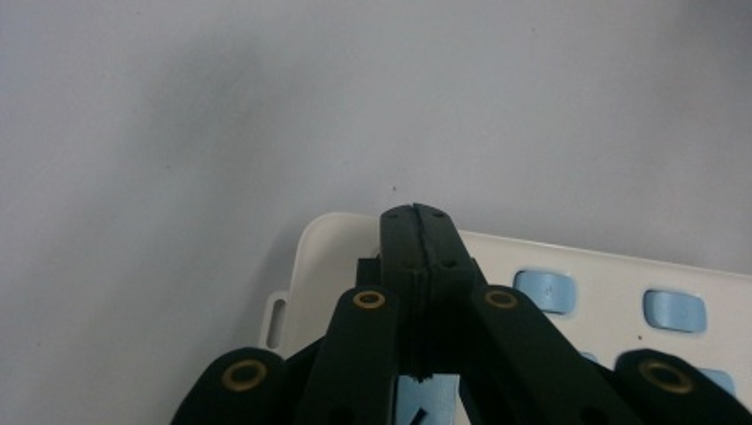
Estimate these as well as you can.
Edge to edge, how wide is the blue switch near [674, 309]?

1.2 centimetres

